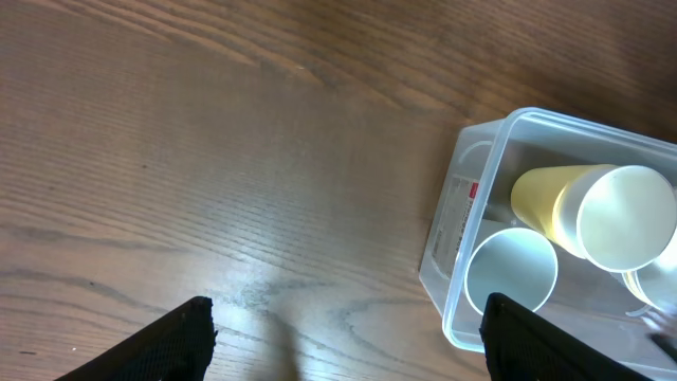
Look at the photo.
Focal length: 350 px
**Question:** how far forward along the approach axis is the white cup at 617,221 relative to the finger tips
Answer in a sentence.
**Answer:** The approach-axis offset between the TCP and the white cup at 617,221 is 13.6 cm.

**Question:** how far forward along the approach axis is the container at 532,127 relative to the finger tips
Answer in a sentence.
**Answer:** The approach-axis offset between the TCP and the container at 532,127 is 18.4 cm.

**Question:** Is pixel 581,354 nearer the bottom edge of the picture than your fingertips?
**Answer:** Yes.

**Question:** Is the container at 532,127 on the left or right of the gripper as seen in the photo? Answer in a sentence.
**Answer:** From the hand's current position, the container at 532,127 is to the right.

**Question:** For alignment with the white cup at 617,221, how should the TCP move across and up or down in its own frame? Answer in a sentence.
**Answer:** In the gripper's frame, pointing the fingers straight at the white cup at 617,221 calls for a shift of 19.6 cm to the right and 5.3 cm down.

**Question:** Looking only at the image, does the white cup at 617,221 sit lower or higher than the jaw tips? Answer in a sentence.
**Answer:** The white cup at 617,221 is higher in the image.

